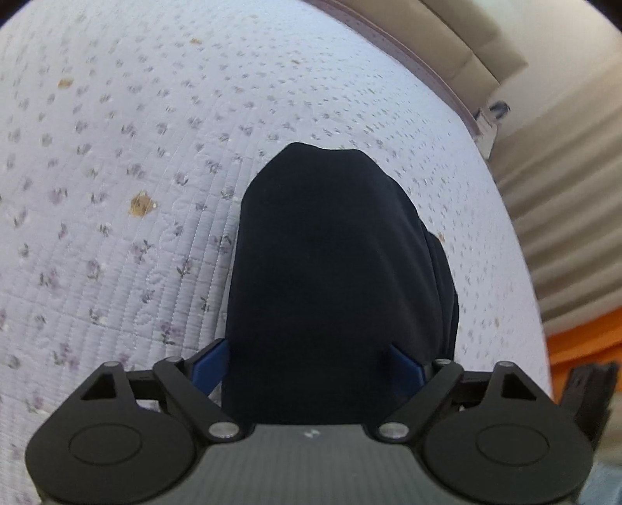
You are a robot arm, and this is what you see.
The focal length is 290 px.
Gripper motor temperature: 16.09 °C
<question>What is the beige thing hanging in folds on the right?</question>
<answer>A curtain.</answer>
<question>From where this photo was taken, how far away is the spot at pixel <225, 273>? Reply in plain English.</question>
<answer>Roughly 9.0 in from the viewpoint.</answer>
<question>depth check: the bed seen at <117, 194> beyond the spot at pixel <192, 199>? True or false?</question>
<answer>False</answer>
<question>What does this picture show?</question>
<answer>A robot's gripper is reaching over a bed with a pale floral quilted cover, with a piece of black fabric lying between its jaws.</answer>
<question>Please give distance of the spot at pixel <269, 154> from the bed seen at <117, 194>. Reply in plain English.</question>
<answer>That's roughly 7.3 in.</answer>
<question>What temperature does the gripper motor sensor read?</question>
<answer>16.09 °C</answer>
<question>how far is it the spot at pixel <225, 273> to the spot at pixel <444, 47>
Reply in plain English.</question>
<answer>Just about 66.4 in.</answer>
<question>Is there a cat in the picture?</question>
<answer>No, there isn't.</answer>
